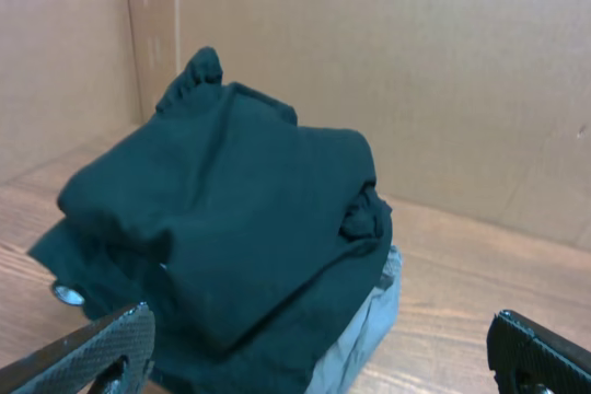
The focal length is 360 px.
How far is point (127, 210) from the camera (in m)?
0.244
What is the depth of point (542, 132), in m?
0.588
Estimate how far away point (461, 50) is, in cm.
55.3
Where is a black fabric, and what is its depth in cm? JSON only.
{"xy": [229, 196], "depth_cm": 26.1}
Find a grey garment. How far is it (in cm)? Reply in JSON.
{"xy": [338, 366], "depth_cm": 30.4}
